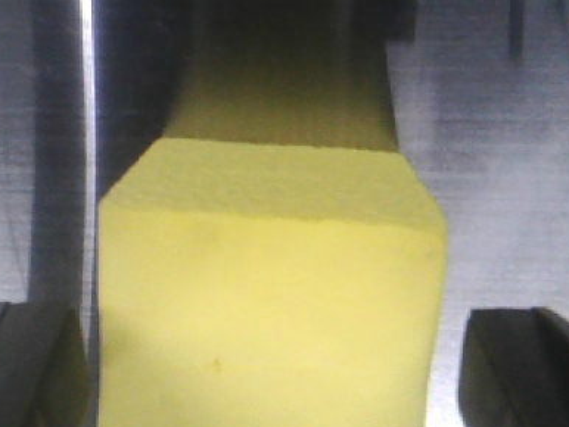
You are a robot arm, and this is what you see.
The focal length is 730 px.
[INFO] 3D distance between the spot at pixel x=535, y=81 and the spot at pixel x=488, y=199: 2.8 centimetres
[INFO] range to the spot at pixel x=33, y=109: 16.2 centimetres
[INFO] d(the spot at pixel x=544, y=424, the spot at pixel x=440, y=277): 2.5 centimetres
